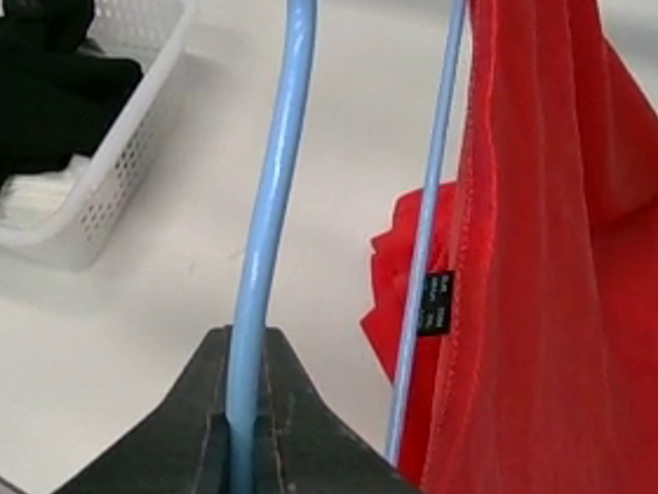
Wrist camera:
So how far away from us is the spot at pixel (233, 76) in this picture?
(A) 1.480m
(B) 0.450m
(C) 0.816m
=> (C)
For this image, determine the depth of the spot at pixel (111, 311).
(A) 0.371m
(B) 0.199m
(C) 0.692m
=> (C)
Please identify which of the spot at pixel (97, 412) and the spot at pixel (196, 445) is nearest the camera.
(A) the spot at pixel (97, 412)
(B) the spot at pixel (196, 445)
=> (B)
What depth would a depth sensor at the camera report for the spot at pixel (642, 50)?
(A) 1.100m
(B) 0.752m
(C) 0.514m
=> (B)
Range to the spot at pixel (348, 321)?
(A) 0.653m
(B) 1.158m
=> (A)
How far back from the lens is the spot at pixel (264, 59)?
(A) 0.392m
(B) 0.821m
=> (B)
